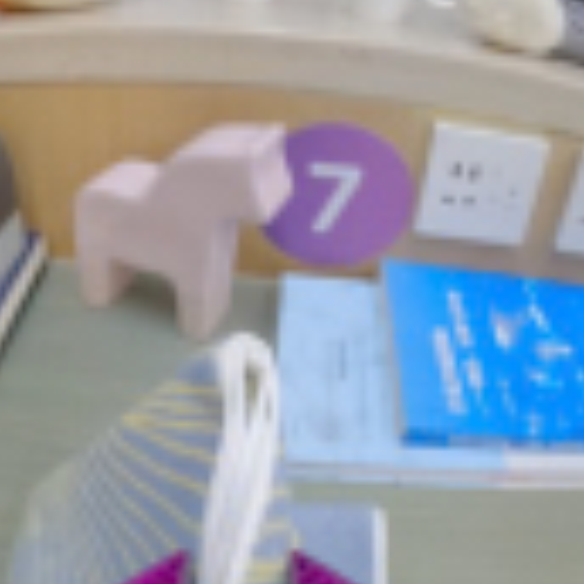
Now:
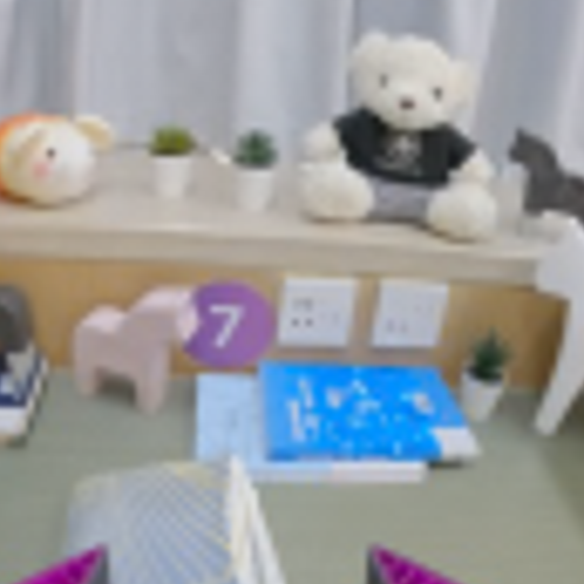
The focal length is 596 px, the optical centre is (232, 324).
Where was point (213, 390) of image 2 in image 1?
[308, 305]
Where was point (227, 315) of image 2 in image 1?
[337, 181]
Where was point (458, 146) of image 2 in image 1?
out of view
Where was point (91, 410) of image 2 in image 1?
[103, 331]
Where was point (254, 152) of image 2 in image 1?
out of view
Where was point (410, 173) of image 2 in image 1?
out of view
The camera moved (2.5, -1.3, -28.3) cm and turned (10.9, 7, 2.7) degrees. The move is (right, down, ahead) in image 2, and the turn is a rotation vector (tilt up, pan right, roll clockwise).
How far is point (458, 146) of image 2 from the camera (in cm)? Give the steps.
In image 1: out of view, so can't triangulate
Estimated depth ≈ 69.5 cm
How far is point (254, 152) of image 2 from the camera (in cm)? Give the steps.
In image 1: out of view, so can't triangulate
Estimated depth ≈ 71.7 cm
